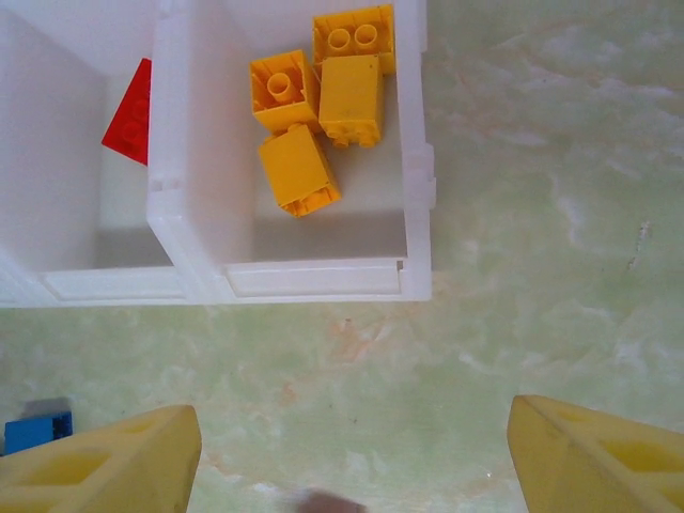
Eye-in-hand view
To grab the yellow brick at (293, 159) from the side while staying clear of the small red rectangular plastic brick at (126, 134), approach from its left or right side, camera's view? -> right
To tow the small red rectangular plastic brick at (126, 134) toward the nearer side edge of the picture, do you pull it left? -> yes
